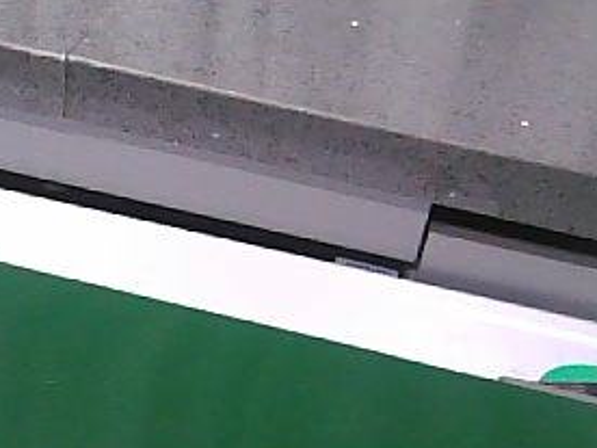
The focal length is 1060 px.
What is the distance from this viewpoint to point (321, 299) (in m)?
0.60

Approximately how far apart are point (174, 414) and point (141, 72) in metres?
0.26

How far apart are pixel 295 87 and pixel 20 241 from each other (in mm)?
180

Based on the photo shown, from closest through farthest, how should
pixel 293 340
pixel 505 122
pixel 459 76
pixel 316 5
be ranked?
pixel 293 340 < pixel 505 122 < pixel 459 76 < pixel 316 5

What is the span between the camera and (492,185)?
598 millimetres

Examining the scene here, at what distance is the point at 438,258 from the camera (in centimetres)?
63.8

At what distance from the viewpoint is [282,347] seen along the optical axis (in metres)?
0.44

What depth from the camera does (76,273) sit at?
0.58 m

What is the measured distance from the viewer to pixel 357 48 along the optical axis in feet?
2.27

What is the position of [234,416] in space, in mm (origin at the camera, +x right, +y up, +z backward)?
(-24, -73, -401)

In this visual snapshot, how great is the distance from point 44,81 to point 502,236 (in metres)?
0.28

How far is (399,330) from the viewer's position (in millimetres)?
593

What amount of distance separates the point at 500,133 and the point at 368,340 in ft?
0.47

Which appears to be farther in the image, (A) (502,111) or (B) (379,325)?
(A) (502,111)

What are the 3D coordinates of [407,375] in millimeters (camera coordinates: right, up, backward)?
(45, -63, -442)

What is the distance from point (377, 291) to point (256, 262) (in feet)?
0.24

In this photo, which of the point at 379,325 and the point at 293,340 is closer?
the point at 293,340

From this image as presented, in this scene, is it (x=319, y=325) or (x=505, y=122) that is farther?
(x=505, y=122)

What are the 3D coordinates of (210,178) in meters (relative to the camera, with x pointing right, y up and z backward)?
(-0.051, 0.027, -0.623)

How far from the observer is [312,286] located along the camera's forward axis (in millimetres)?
613

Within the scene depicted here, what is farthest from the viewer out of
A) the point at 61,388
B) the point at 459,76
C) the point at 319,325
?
the point at 459,76

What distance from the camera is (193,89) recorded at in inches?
23.42

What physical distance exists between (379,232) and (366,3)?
0.711ft
